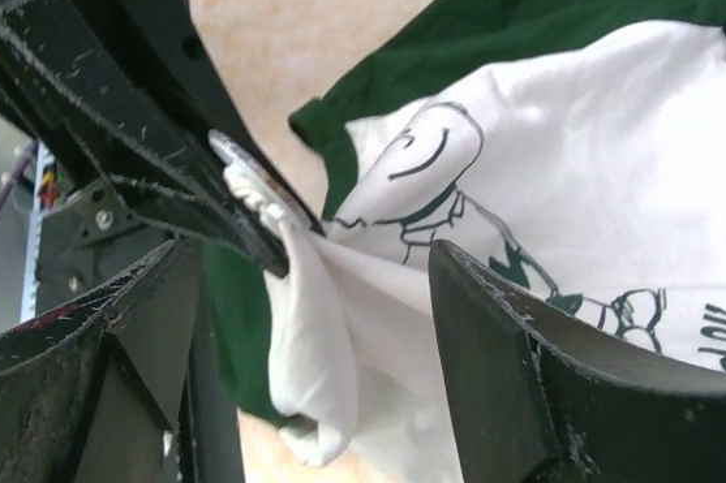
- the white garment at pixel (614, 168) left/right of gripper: right
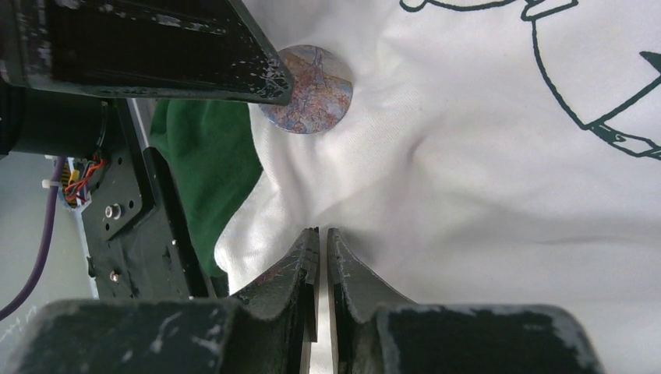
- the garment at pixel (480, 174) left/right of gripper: right
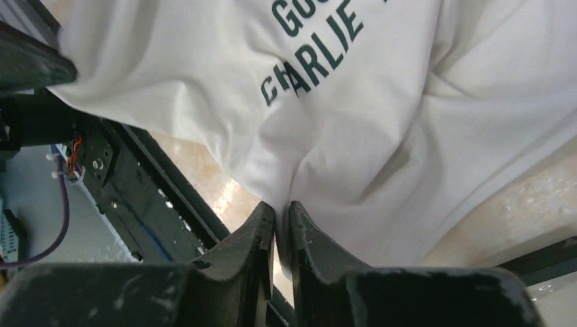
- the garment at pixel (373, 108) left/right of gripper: right
